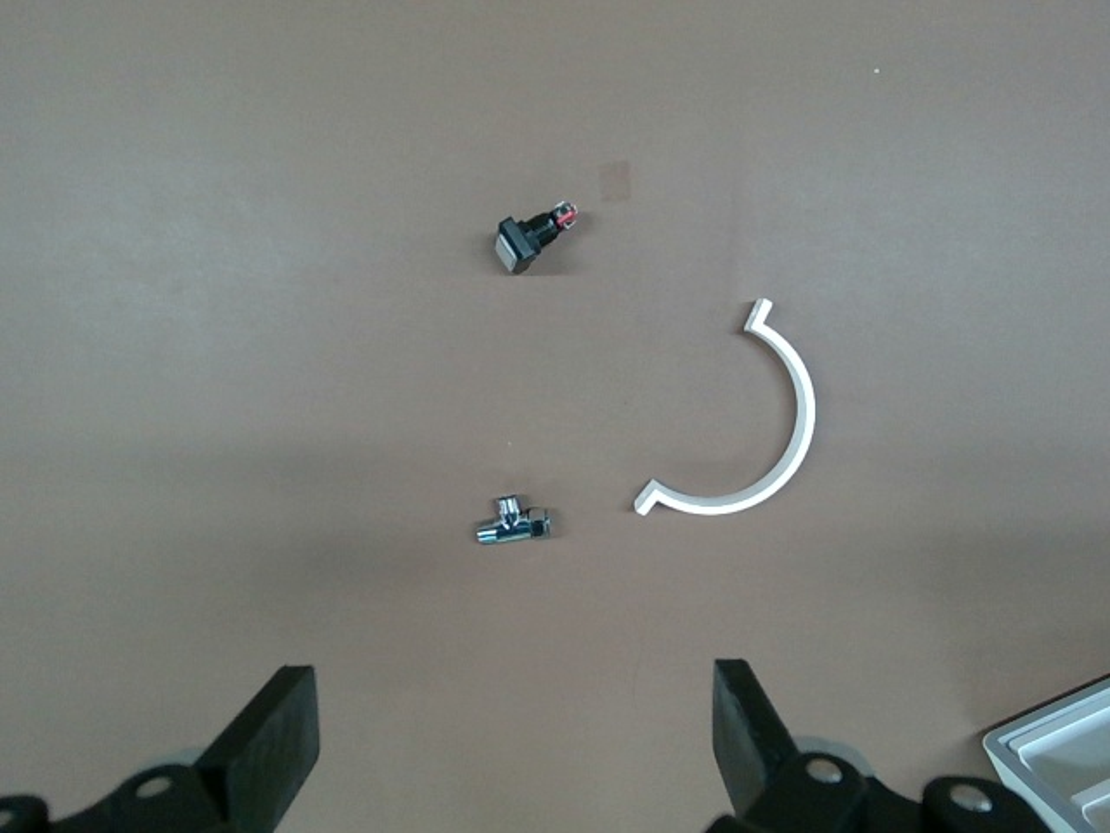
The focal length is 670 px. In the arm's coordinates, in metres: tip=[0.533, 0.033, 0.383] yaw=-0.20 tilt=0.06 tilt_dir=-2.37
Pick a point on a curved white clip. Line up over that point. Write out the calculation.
Curved white clip: at (772, 481)
Going straight down, the gripper lands at: (564, 433)
Offset right in the picture ≈ 0.165 m
Offset up in the picture ≈ -0.039 m
Picture right, in the arm's axes = (cos(yaw), sin(yaw)) = (cos(-0.20), sin(-0.20)) = (0.980, -0.199)
Picture up, in the arm's axes = (-sin(yaw), cos(yaw)) = (0.199, 0.980)
Move = offset right × picture right + offset up × picture up = 0.165 × (0.980, -0.199) + (-0.039) × (0.199, 0.980) = (0.154, -0.071) m
Target = tip + move = (0.533, 0.033) + (0.154, -0.071) = (0.687, -0.038) m
Distance to move = √(0.154² + (-0.071)²) = 0.170 m
Already lined up (within 0.02 m)? 0.170 ≥ 0.02, so no
